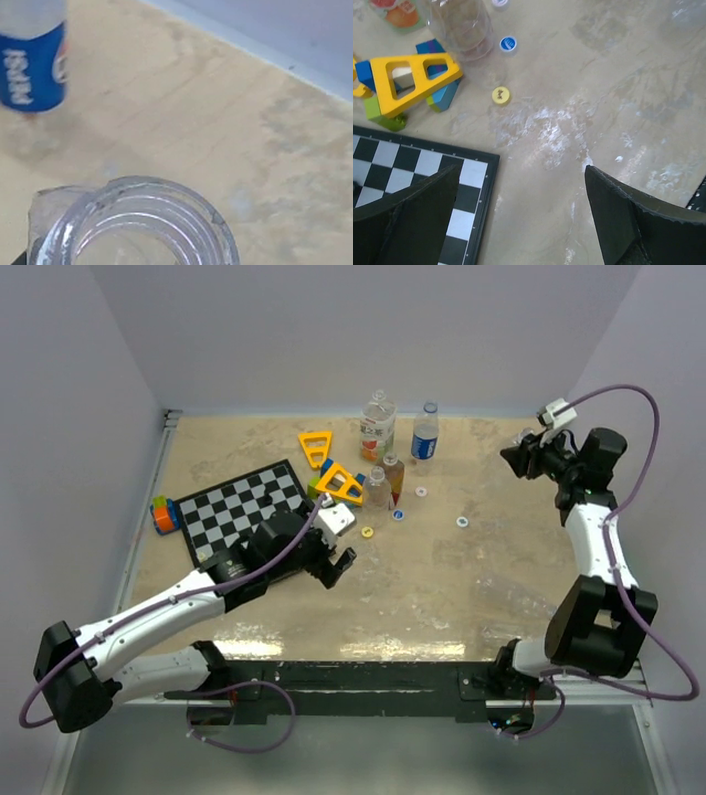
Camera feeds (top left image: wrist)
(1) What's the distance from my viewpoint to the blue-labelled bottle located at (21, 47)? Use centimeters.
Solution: 31.4 centimeters.
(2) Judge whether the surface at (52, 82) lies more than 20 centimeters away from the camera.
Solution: Yes.
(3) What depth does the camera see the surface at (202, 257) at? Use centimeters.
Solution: 10.0 centimeters.
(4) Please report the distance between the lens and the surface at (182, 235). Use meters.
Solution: 0.101 meters.
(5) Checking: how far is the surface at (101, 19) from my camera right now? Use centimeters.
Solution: 51.5 centimeters.
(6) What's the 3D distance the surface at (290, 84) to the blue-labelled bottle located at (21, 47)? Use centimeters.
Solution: 27.5 centimeters.
